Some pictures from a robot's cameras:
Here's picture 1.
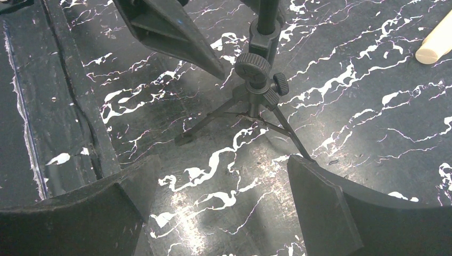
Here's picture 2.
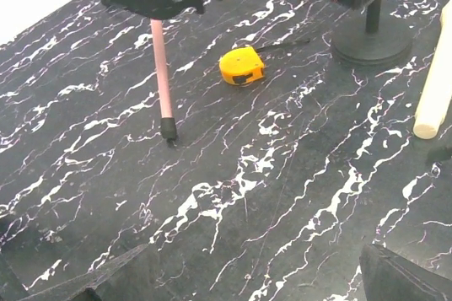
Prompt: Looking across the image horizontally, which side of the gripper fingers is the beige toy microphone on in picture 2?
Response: Right.

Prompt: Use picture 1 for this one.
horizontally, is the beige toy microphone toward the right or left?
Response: Right.

